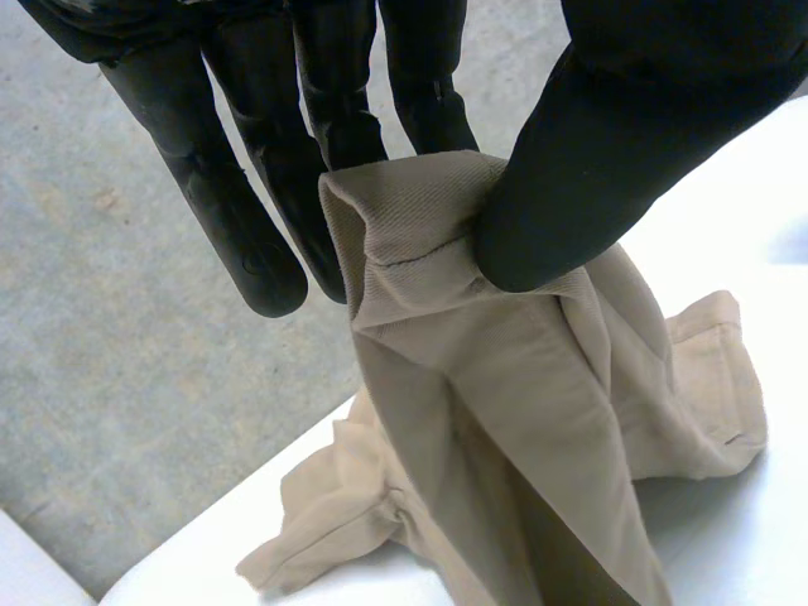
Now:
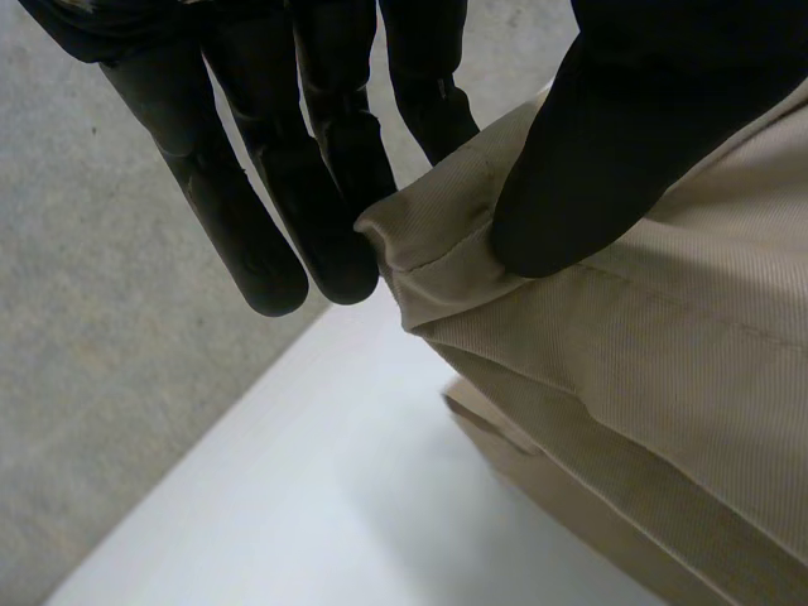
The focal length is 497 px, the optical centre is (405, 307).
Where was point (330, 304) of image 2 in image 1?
hidden
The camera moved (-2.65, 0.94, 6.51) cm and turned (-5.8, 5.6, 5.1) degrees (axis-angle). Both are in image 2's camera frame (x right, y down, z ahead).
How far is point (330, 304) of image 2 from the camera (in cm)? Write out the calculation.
In image 1: hidden, so can't triangulate
Depth by eye ≈ 68.4 cm
